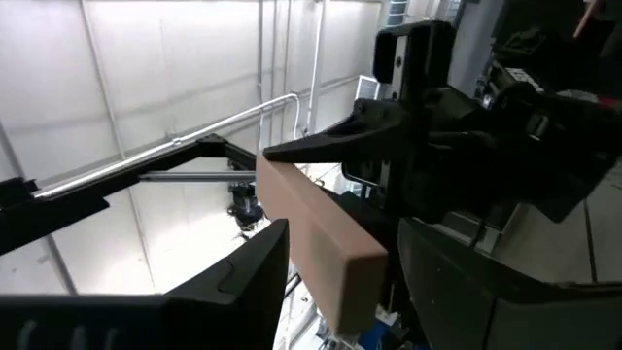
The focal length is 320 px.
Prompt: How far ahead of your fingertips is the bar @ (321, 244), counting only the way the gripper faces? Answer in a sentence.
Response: Along the gripper's pointing direction, the bar @ (321, 244) lies ahead of the fingertips by 0.006 m.

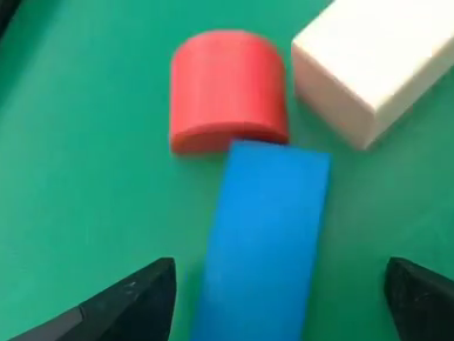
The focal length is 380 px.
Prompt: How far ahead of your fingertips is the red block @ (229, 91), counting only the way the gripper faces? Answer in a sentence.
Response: Along the gripper's pointing direction, the red block @ (229, 91) lies ahead of the fingertips by 0.013 m.

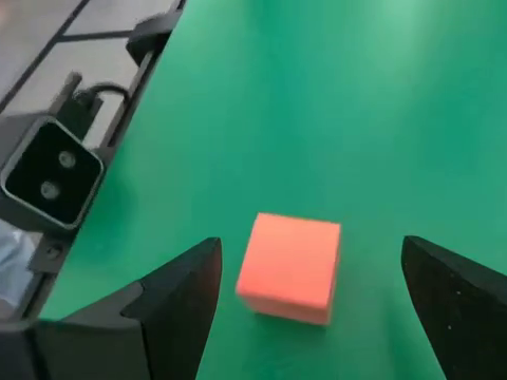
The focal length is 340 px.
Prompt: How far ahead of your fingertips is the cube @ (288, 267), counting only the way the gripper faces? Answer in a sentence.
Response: Along the gripper's pointing direction, the cube @ (288, 267) lies ahead of the fingertips by 0.013 m.

